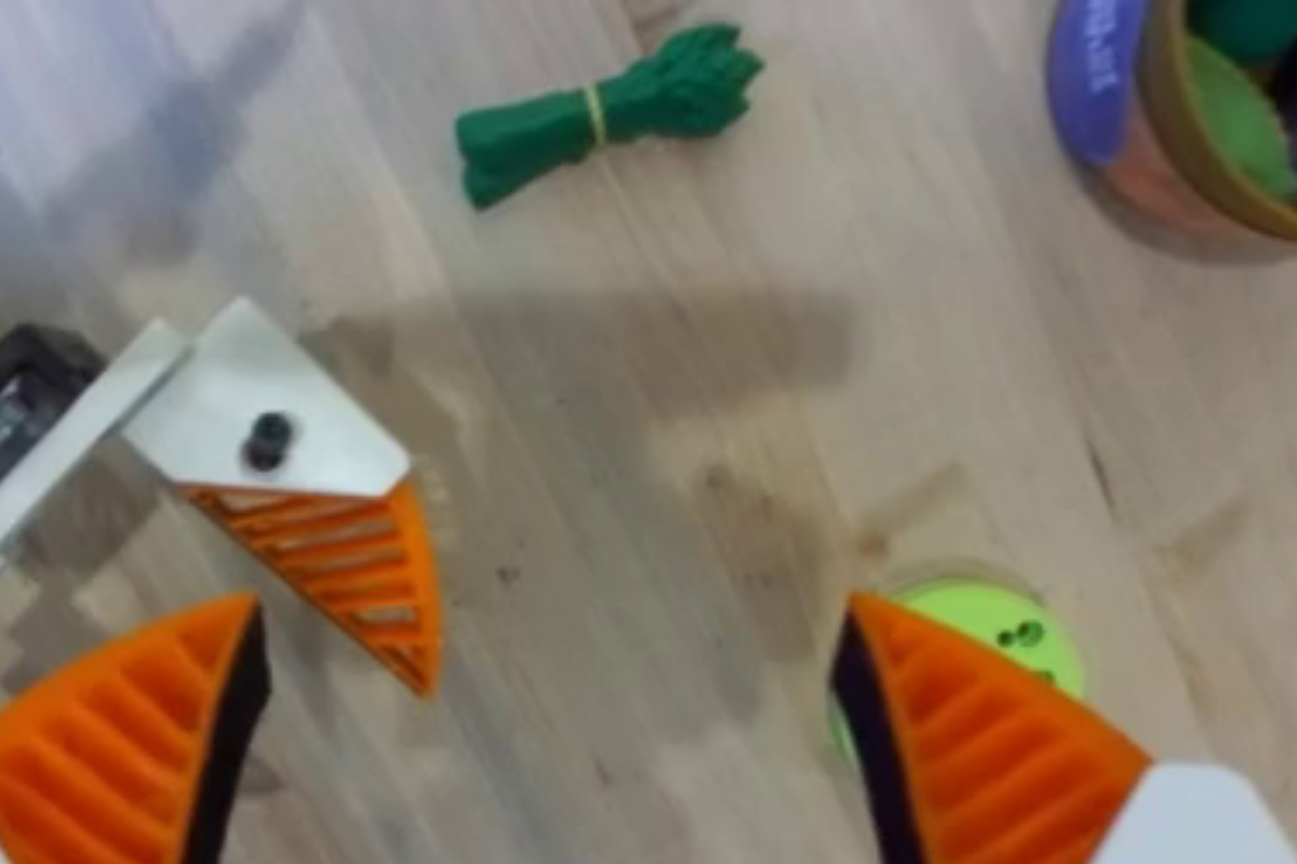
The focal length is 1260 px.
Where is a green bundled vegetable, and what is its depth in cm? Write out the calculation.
Position in the image: (607, 101)
Opposite edges: (464, 161), (761, 62)
Apparent size = √((761 - 464)² + (161 - 62)²) = 313 px
Physical size ≈ 10.1 cm
Distance from the camera = focal length × physical size / apparent size = 1260 × 10.1 / 313 = 40.7 cm
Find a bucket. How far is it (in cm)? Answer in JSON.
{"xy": [1195, 156], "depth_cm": 36.1}
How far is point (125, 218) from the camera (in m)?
0.436
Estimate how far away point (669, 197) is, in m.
0.441
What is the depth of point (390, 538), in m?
0.297
